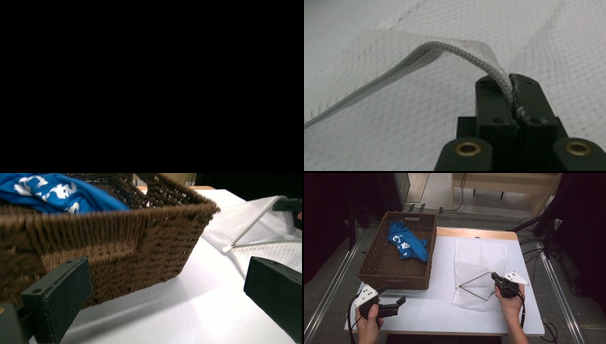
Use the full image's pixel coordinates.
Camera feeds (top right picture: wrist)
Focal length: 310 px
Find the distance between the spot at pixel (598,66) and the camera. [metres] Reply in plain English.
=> Relative to the camera, the spot at pixel (598,66) sits at a depth of 0.225 m.
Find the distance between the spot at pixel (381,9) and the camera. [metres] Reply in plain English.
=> Relative to the camera, the spot at pixel (381,9) sits at a depth of 0.317 m.
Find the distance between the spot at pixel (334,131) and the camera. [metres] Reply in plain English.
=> Relative to the camera, the spot at pixel (334,131) sits at a depth of 0.206 m.
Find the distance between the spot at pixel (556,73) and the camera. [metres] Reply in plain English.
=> Relative to the camera, the spot at pixel (556,73) sits at a depth of 0.224 m.
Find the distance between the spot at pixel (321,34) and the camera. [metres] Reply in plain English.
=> Relative to the camera, the spot at pixel (321,34) sits at a depth of 0.292 m.
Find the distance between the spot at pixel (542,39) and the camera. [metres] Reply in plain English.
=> Relative to the camera, the spot at pixel (542,39) sits at a depth of 0.256 m.
